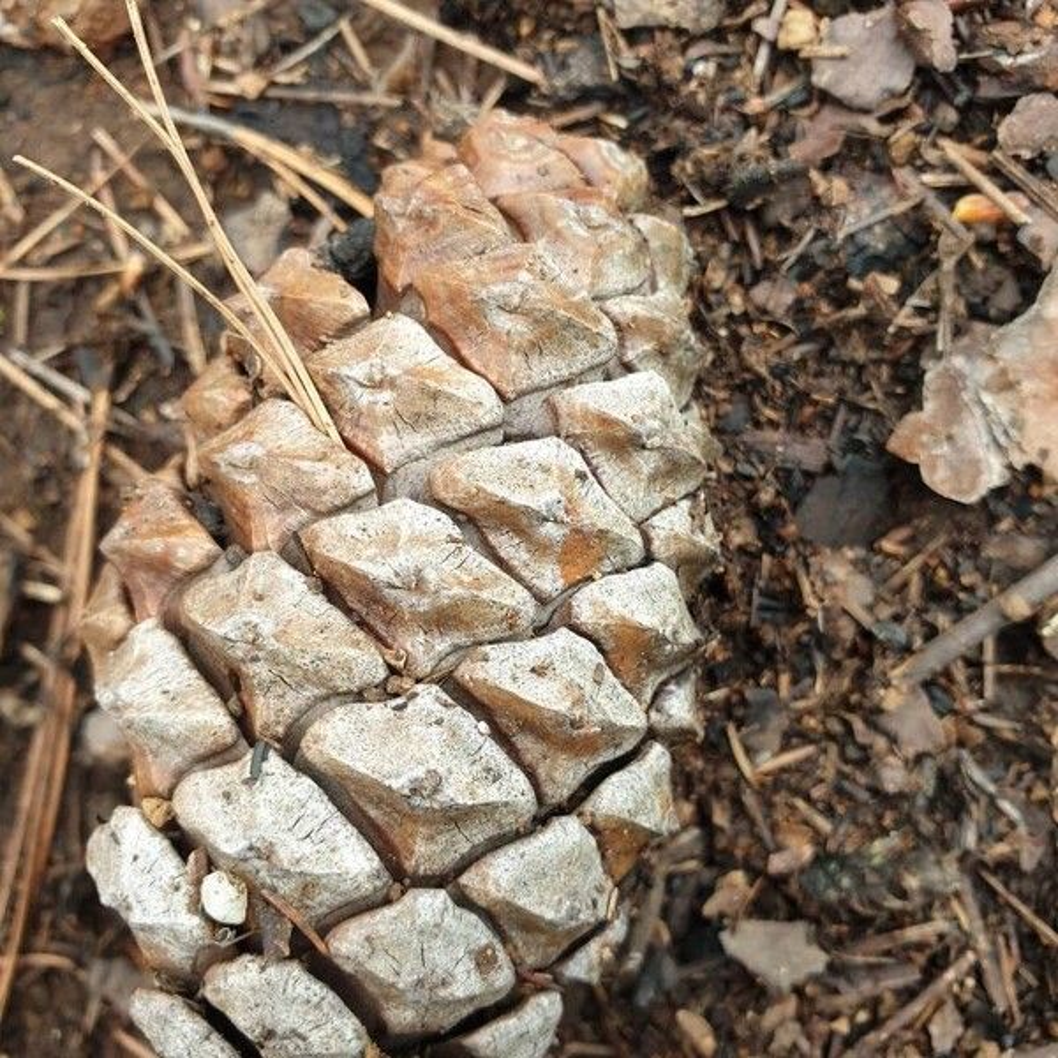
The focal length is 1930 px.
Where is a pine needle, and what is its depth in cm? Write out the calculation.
Position in the image: (228, 254)
Edges: (59, 18), (334, 438)
Apparent size = sqrt((334 - 59)**2 + (438 - 18)**2) = 502 px
Physical size ~ 5.7 cm
Depth = focal length * physical size / apparent size = 1930 * 5.7 / 502 = 21.9 cm
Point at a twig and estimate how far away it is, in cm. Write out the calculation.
Position in the image: (983, 946)
Edges: (963, 875), (1002, 1014)
Apparent size = sqrt((1002 - 963)**2 + (1014 - 875)**2) = 144 px
Physical size ~ 1.9 cm
Depth = focal length * physical size / apparent size = 1930 * 1.9 / 144 = 25.5 cm
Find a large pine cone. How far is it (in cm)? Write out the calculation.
Position in the image: (417, 628)
Edges: (290, 1051), (565, 141)
Apparent size = sqrt((565 - 290)**2 + (1051 - 141)**2) = 951 px
Physical size ~ 10.4 cm
Depth = focal length * physical size / apparent size = 1930 * 10.4 / 951 = 21.1 cm
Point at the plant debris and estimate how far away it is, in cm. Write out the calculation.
Position in the image: (774, 951)
Edges: (720, 935), (826, 967)
Apparent size = sqrt((826 - 720)**2 + (967 - 935)**2) = 111 px
Physical size ~ 1.5 cm
Depth = focal length * physical size / apparent size = 1930 * 1.5 / 111 = 26.1 cm
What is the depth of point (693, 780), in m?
0.261
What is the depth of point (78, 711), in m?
0.272
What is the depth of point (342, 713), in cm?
20.3
